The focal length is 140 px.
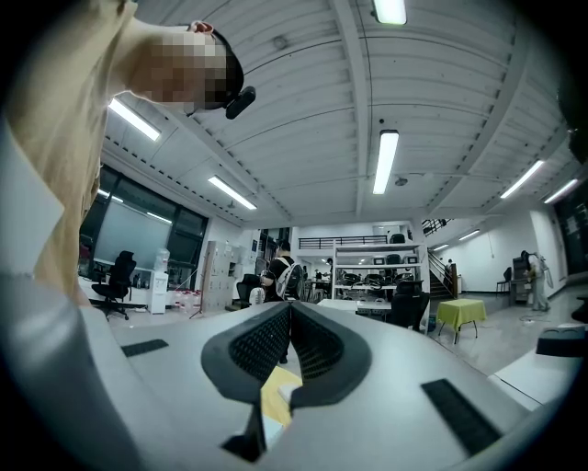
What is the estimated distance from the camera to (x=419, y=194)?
2377mm

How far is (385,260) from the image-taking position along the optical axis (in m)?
2.575

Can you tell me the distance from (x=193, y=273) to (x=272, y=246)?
356.6cm

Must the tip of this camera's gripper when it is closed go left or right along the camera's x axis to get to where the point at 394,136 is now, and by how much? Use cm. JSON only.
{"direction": "right", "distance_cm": 105.0}

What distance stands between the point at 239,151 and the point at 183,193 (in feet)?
6.942

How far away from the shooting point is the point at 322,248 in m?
7.281

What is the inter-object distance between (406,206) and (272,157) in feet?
10.928

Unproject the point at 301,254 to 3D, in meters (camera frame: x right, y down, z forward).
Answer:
(0.456, 1.086, 7.368)

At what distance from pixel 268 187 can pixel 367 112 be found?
7.143 ft

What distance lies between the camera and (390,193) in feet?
8.350

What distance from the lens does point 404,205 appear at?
113.60 inches

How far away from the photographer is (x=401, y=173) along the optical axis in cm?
196.0

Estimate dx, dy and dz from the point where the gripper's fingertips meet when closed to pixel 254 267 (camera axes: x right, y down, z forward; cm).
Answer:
(-152.4, 127.3, 526.8)

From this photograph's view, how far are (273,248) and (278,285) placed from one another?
4.865 meters

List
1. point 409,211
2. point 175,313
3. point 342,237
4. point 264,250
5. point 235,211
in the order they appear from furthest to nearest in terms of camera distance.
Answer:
point 342,237, point 264,250, point 235,211, point 409,211, point 175,313

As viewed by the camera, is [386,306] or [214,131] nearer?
[214,131]

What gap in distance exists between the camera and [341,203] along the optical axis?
321.2 cm

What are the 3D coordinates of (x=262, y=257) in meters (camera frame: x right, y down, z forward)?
(-1.304, 0.971, 5.737)

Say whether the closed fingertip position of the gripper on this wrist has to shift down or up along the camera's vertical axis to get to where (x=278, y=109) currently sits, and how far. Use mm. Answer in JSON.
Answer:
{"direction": "up", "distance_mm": 1476}

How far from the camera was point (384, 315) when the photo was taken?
2409mm

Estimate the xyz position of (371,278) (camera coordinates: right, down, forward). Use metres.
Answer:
(1.622, 0.916, 2.591)

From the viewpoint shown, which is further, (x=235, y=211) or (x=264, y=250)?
(x=264, y=250)

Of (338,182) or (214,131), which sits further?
(338,182)

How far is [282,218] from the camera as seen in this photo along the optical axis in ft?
13.622

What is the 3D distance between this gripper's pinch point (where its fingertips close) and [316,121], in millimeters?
1932

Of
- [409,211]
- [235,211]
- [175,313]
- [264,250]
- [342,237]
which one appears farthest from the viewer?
[342,237]

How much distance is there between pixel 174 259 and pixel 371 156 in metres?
4.766
